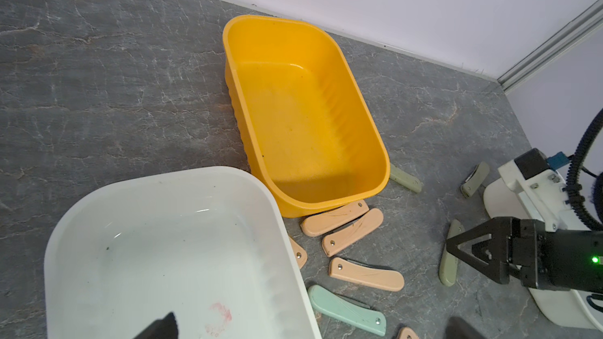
Taken left-right from the claw, the yellow tub at pixel (318, 158) is located 0.9 inches to the right.
The side-to-side move that centers the gripper on the teal knife at pixel (329, 304) is 1.2 inches to the right.
The z-distance from the camera to the yellow tub at pixel (318, 158) is 14.6 inches.
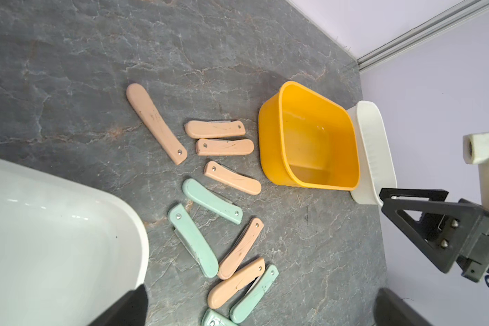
Taken left-right from the claw, the teal knife at pixel (186, 231) is located 3.1 inches to the left.
The side-to-side move that centers the gripper on the yellow box at pixel (309, 154) is 4.7 inches to the right.
The z-distance from the camera to the teal knife at pixel (186, 231) is 11.1 inches.
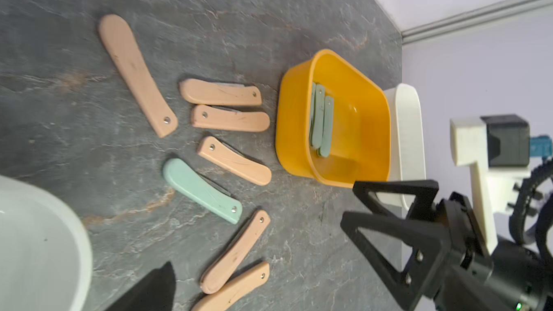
Taken left-right from the claw, the long peach knife at pixel (224, 267) is located 3.1 inches to the left.
The z-distance from the camera to the long peach knife at pixel (224, 267) is 11.1 inches.
